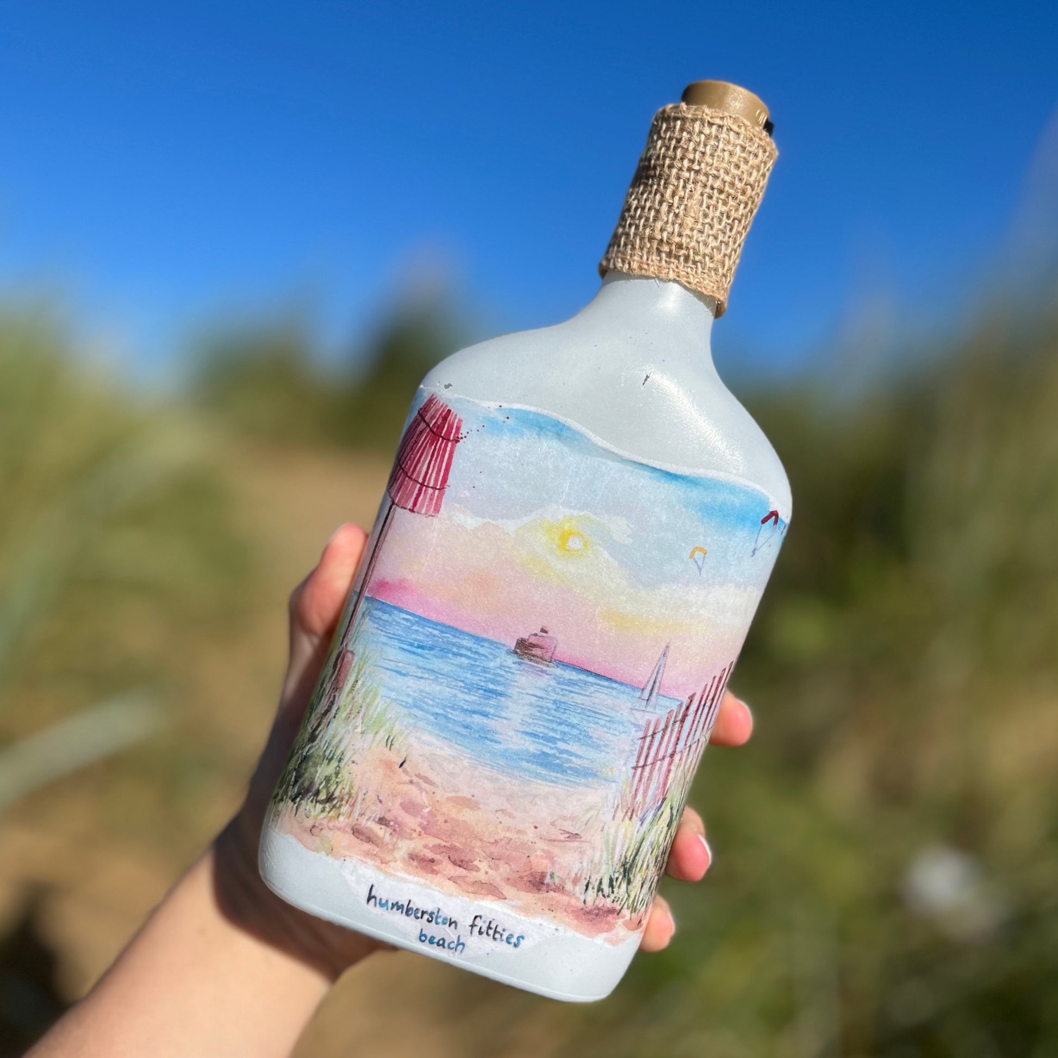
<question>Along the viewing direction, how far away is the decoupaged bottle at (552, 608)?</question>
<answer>30 centimeters.</answer>
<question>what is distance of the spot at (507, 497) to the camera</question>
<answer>31 centimeters.</answer>
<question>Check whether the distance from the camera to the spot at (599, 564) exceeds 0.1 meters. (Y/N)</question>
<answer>Y.</answer>
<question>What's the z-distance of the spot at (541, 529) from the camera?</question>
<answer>30 centimeters.</answer>
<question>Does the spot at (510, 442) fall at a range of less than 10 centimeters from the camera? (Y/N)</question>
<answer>N.</answer>
